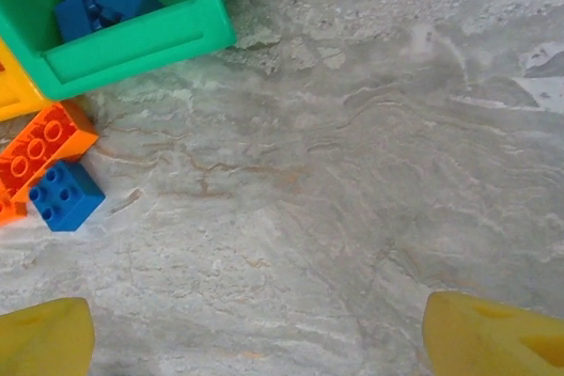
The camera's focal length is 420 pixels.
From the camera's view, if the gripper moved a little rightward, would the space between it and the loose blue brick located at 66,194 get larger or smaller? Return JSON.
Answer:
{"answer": "larger"}
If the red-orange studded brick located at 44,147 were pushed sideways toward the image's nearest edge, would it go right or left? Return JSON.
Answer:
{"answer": "left"}
